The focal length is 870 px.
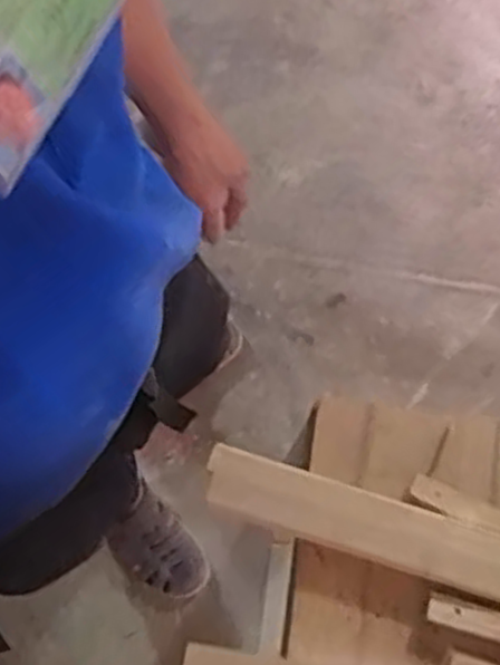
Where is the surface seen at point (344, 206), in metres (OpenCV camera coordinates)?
(0.170, -0.225, 1.560)

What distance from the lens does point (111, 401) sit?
0.497m

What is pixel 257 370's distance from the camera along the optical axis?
152.1 centimetres

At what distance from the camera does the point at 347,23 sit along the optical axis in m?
1.637

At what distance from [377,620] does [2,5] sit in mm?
559

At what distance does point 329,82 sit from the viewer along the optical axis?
161.2cm

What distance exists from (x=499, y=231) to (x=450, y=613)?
1010 millimetres

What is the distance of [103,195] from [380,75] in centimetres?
135.1

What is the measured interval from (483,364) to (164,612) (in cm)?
66.0

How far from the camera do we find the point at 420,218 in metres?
1.555

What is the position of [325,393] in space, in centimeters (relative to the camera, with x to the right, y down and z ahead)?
(12.4, 9.9, 141.4)

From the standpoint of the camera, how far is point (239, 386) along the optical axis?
1.496m

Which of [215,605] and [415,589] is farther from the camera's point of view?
[215,605]

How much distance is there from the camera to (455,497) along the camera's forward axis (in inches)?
26.84

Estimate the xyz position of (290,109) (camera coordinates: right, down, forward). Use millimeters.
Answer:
(76, -408, 1598)

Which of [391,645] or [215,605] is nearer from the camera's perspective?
[391,645]

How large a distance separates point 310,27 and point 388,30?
14.8 cm

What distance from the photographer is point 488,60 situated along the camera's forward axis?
162.6 cm

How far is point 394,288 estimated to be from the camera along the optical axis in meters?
1.516

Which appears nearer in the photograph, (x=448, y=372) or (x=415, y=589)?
(x=415, y=589)

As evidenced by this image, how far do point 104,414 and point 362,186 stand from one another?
3.787 feet
